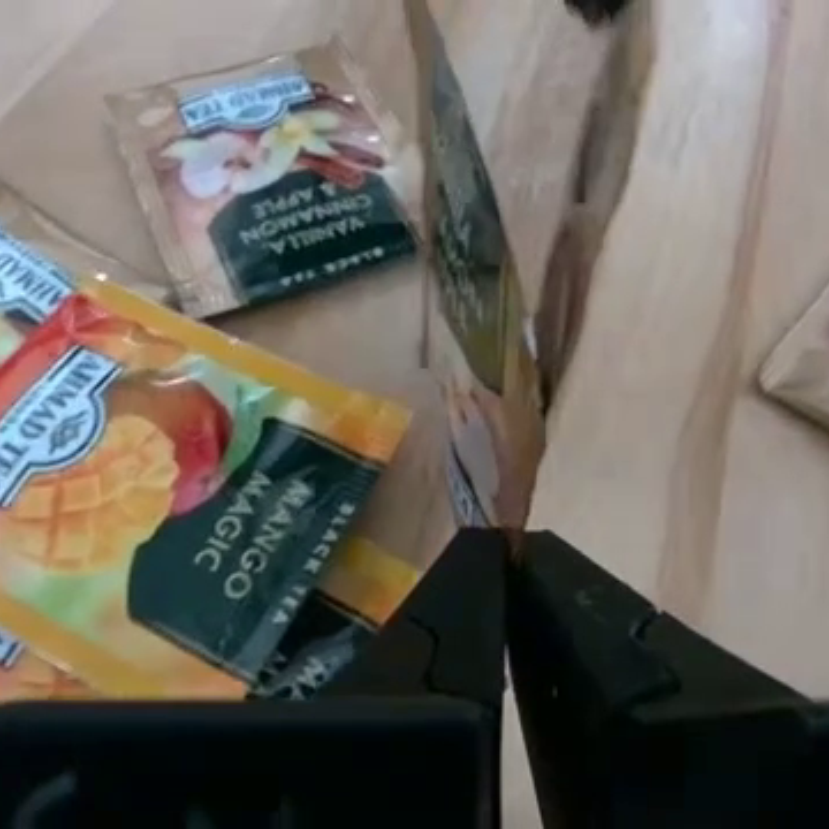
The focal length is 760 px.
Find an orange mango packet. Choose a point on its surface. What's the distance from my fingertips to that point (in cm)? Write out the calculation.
Where the fingertips would meet: pixel (507, 548), depth ≈ 10.9 cm
Orange mango packet: pixel (120, 507), depth ≈ 12.5 cm
Ahead = object depth − fingertip depth = 12.5 − 10.9 = 1.6 cm
Right of the fingertips ≈ -6.2 cm
Down from the fingertips ≈ -0.4 cm
Distance = √(ahead² + right² + down²) = √(1.6² + (-6.2)² + (-0.4)²) = 6.4 cm
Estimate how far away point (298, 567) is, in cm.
12.4
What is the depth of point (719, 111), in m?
0.203
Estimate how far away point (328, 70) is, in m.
0.196
